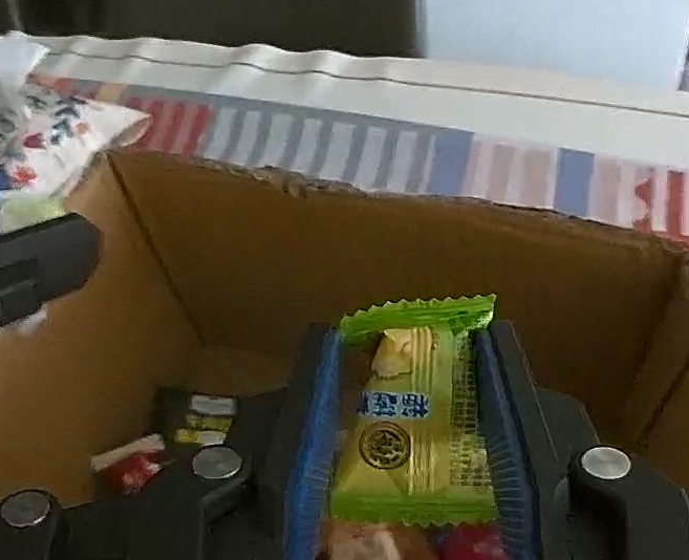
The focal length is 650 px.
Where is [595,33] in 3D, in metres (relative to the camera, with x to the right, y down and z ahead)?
(0.525, -0.509, 1.212)

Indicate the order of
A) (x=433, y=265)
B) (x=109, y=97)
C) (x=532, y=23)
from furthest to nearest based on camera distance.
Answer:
(x=532, y=23)
(x=109, y=97)
(x=433, y=265)

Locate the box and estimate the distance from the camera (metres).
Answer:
[400,242], 0.228 metres

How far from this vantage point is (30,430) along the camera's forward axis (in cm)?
23.0

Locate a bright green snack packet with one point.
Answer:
(415, 421)

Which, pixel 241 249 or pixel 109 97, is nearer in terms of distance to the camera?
pixel 241 249

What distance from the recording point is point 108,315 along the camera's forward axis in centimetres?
26.9

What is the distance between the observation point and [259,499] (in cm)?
8.1

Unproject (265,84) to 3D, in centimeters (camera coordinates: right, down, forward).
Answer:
(-6.8, -16.3, 52.7)

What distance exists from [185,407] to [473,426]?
0.223 m

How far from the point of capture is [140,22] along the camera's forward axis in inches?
25.18

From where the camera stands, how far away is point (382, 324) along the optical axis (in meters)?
0.124

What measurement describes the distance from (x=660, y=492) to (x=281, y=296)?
0.227 meters

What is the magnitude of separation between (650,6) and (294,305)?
1.189m

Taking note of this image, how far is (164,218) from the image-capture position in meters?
0.270

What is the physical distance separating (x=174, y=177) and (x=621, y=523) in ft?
0.703

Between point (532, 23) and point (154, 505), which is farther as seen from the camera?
point (532, 23)

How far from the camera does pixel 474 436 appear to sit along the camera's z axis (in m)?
0.108

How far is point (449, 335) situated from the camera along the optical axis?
122 mm
